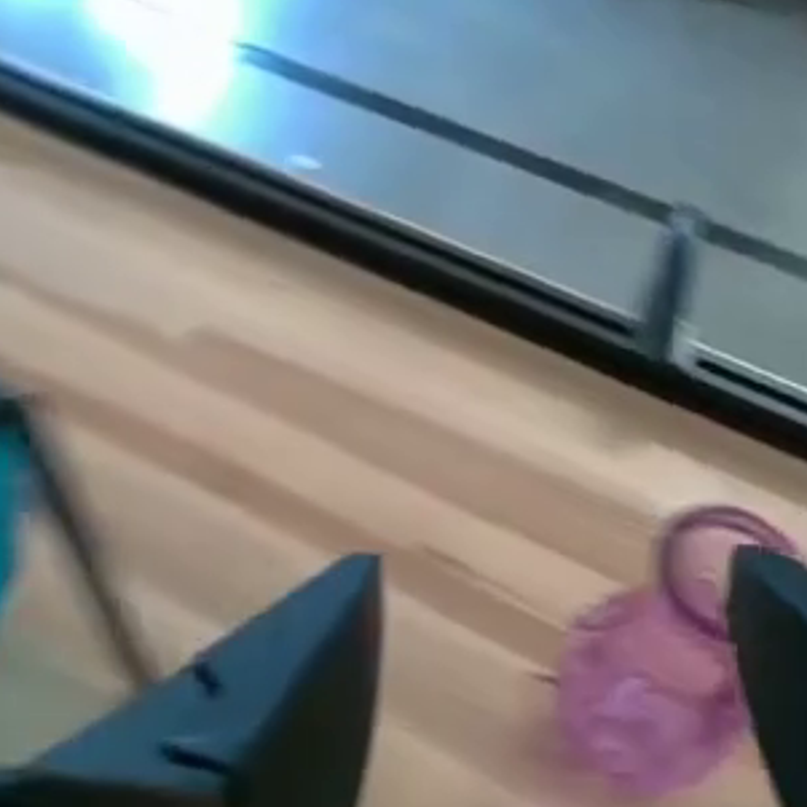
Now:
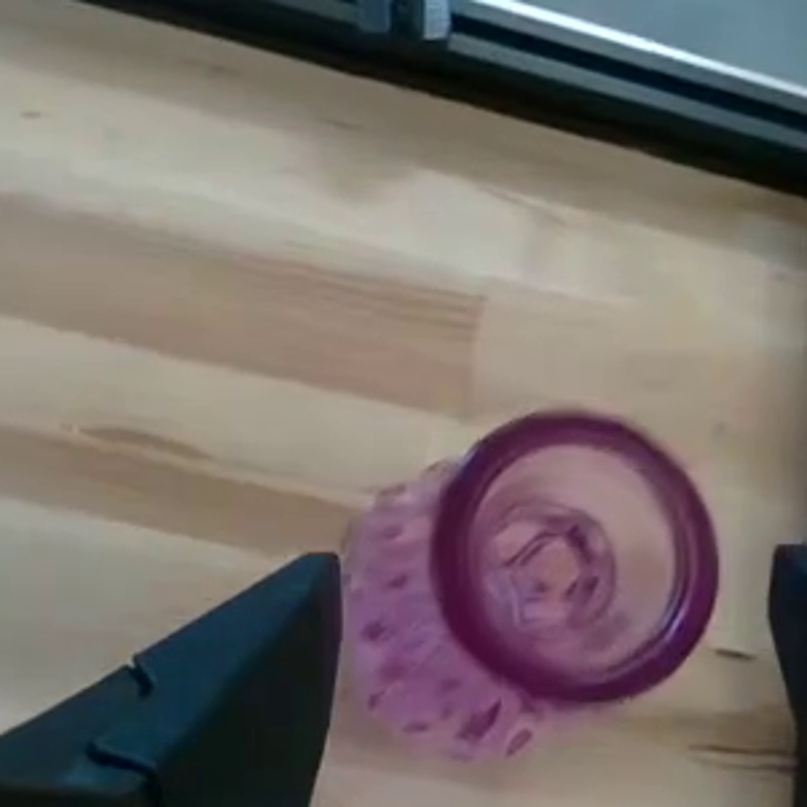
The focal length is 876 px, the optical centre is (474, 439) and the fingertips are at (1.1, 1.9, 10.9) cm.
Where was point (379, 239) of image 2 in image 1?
[624, 480]
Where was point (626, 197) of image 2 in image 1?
[794, 486]
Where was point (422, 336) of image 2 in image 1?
[638, 540]
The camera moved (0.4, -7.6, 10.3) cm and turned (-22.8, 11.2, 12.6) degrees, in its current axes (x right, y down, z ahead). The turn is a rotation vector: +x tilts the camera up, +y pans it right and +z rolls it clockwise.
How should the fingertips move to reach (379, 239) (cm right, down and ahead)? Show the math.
Match in image 1: (624, 480)
Lens distortion: small
With the camera's turn undone = (624, 480) rotated by (22.8, -11.2, -12.6) degrees = (420, 105)
Shift in y = 105 - 239 = -134 px
Pixels from centre = 105 - 439 = -334 px
Depth = (focal length · move down - pixels from centre · move ahead) / shift = (876 · (-7.6) - (-334) · 10.3) / (-134) = (-6657.6 - (-3440.2)) / (-134) = -3217.4 / (-134) = 24.0 cm
Right of the camera = (x - centre x) · depth / focal length = (379 - 474) · 24.0 / 876 = -2.6 cm
Down from the camera = (y - centre y) · depth / focal length = (239 - 439) · 24.0 / 876 = -5.5 cm
Offset = (right, down, depth) - fingertips = (-2.6, -5.5, 24.0) - (1.1, 1.9, 10.9) = (-3.7, -7.4, 13.1) cm
Between the fingers? no
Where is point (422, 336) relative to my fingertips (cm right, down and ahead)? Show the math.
Match in image 1: (638, 540)
Lens distortion: small
With the camera's turn undone = (638, 540) rotated by (22.8, -11.2, -12.6) degrees = (446, 167)
Shift in y = 167 - 336 = -169 px
Pixels from centre = 167 - 439 = -272 px
Depth = (focal length · move down - pixels from centre · move ahead) / shift = (876 · (-7.6) - (-272) · 10.3) / (-169) = (-6657.6 - (-2801.6)) / (-169) = -3856 / (-169) = 22.8 cm
Right of the camera = (x - centre x) · depth / focal length = (422 - 474) · 22.8 / 876 = -1.4 cm
Down from the camera = (y - centre y) · depth / focal length = (336 - 439) · 22.8 / 876 = -2.7 cm
Offset = (right, down, depth) - fingertips = (-1.4, -2.7, 22.8) - (1.1, 1.9, 10.9) = (-2.5, -4.6, 11.9) cm
Between the fingers? no
